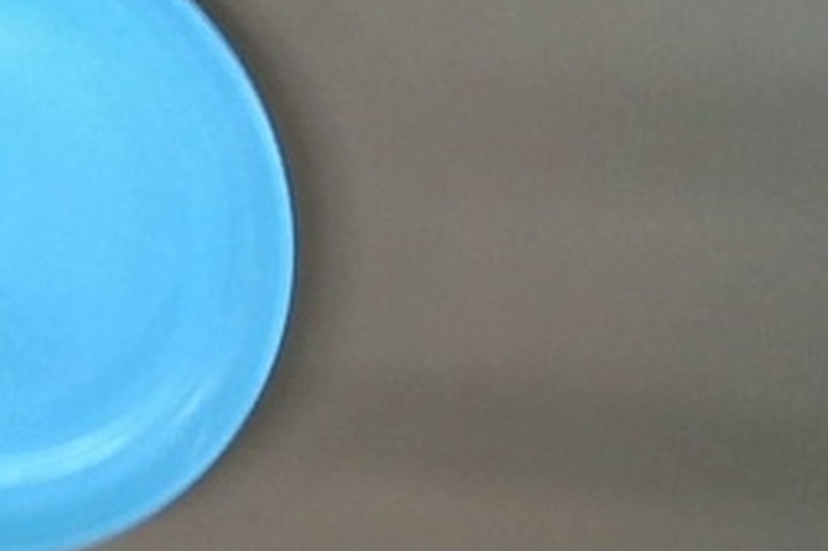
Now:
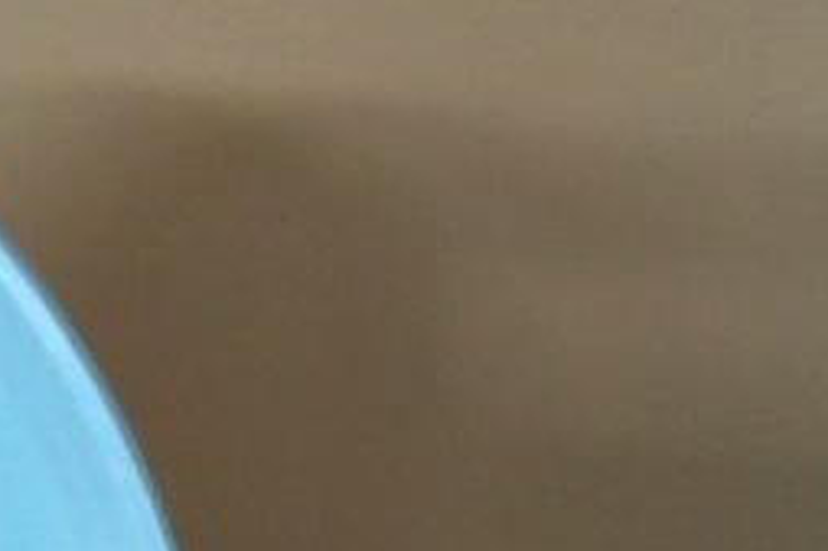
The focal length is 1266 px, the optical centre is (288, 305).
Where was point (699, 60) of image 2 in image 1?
out of view
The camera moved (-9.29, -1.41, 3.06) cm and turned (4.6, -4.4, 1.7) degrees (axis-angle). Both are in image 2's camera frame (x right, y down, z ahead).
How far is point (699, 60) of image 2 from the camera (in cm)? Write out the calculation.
In image 1: out of view, so can't triangulate
Estimated depth ≈ 32.0 cm
